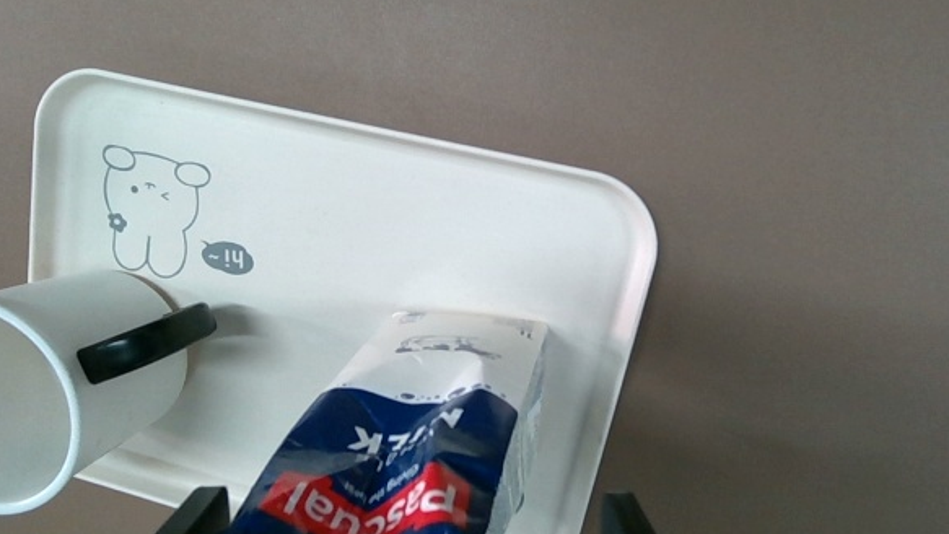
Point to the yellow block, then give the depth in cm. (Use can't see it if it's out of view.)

can't see it

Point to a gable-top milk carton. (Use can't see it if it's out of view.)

(409, 494)

